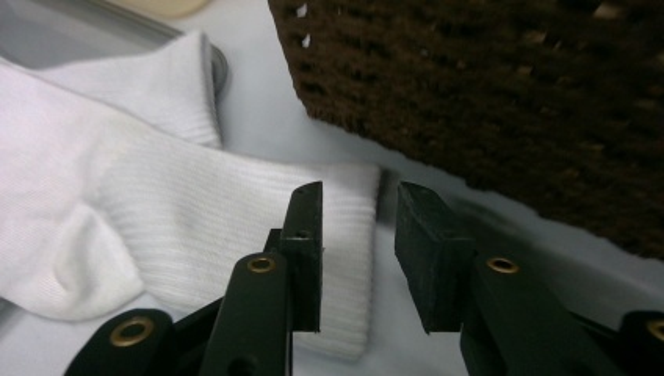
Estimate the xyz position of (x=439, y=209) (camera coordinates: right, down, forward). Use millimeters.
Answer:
(27, 5, 84)

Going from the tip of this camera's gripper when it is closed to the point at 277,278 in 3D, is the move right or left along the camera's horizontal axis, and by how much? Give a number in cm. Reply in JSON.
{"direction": "left", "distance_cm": 1.9}

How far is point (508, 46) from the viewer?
8.4 cm

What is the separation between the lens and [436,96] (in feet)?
0.36

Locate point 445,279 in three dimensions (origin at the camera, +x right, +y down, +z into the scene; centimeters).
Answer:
(2.5, 2.0, 7.3)

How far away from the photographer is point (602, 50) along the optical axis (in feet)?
0.24

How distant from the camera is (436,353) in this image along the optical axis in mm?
109

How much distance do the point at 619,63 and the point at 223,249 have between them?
12.4 cm

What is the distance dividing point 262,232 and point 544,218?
0.10m

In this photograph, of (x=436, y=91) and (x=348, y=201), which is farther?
(x=348, y=201)

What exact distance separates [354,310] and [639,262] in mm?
99

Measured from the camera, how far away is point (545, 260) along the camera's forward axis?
119mm

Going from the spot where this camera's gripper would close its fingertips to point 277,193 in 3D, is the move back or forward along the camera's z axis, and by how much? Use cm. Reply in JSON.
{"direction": "forward", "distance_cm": 3.0}

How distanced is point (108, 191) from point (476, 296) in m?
0.14

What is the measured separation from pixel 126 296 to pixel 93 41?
16.3 centimetres

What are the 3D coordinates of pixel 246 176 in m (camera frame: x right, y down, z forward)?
(-0.037, -0.005, 0.147)

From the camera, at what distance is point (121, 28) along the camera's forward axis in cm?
20.5

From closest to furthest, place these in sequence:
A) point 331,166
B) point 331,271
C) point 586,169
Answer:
point 586,169, point 331,271, point 331,166

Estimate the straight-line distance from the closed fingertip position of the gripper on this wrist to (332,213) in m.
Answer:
0.03

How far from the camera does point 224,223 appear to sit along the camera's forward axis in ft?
0.45

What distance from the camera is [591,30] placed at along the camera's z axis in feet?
0.23

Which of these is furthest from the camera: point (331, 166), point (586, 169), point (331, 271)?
point (331, 166)

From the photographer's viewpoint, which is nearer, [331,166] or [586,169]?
[586,169]

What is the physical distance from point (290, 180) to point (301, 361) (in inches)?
2.70

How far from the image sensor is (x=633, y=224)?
104 millimetres

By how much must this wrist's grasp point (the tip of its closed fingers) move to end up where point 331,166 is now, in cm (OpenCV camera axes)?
(-0.9, -1.5, 3.3)
